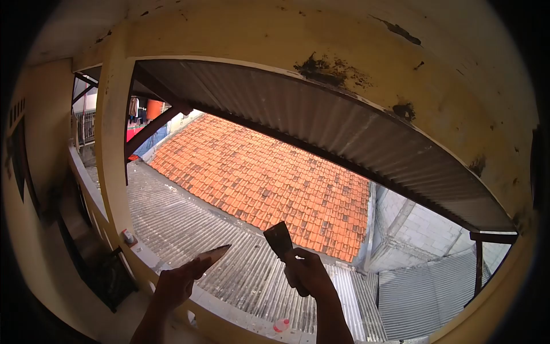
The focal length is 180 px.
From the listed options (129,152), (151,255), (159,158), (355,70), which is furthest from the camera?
(159,158)

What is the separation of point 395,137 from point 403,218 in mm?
3618

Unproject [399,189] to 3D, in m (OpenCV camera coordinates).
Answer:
(0.995, 0.148, 1.138)

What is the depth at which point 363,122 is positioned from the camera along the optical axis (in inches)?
25.93

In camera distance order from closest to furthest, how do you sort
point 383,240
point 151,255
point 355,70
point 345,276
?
point 355,70 < point 151,255 < point 345,276 < point 383,240

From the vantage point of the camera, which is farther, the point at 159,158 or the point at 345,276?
the point at 159,158

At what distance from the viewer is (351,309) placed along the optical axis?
2.013m

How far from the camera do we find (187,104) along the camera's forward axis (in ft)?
4.139

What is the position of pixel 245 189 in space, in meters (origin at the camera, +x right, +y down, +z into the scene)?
(-0.696, 0.456, 4.248)

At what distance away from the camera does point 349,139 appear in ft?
2.914

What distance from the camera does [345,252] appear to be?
3432 millimetres

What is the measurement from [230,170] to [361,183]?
13.068 ft

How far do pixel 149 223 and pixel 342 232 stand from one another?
13.313ft

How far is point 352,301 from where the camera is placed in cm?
216.7

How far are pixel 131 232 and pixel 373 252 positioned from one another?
4653mm

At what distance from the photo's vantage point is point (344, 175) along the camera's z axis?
518.5 cm

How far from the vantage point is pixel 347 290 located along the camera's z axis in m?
2.445

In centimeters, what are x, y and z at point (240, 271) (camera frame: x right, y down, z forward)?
(-51.5, 154.7, 236.9)

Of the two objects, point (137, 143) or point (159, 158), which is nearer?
point (137, 143)

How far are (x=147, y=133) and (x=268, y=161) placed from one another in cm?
417.2

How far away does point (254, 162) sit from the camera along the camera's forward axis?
495.3cm

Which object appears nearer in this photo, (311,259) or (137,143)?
(311,259)

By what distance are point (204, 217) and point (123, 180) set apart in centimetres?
260.8
